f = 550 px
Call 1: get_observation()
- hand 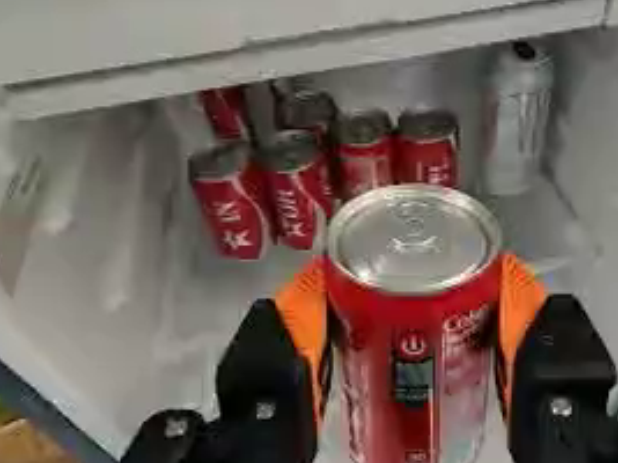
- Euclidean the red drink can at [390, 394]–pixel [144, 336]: 31.2 cm
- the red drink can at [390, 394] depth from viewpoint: 18.5 cm
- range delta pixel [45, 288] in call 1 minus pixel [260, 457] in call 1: 21.4 cm
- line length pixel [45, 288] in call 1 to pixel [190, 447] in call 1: 23.9 cm
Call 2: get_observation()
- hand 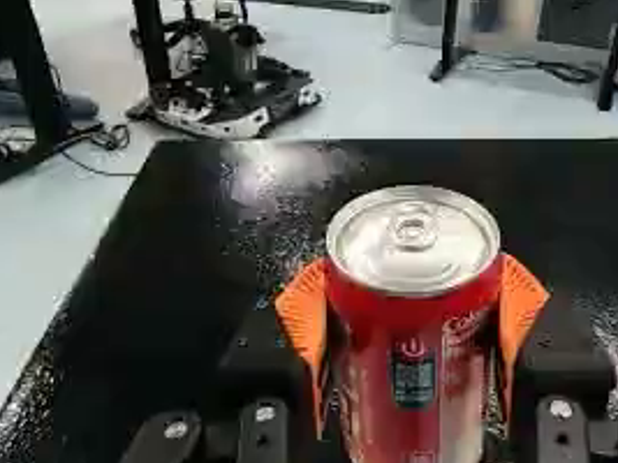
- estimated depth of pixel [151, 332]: 33.7 cm
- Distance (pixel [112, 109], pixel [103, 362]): 245.7 cm
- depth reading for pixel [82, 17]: 384.8 cm
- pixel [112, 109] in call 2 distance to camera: 258.5 cm
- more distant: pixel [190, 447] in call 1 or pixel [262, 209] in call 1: Pixel [262, 209] in call 1
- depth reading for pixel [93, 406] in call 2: 29.9 cm
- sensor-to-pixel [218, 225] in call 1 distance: 48.6 cm
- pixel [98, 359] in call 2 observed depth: 32.3 cm
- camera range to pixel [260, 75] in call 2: 245.3 cm
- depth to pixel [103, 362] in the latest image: 32.1 cm
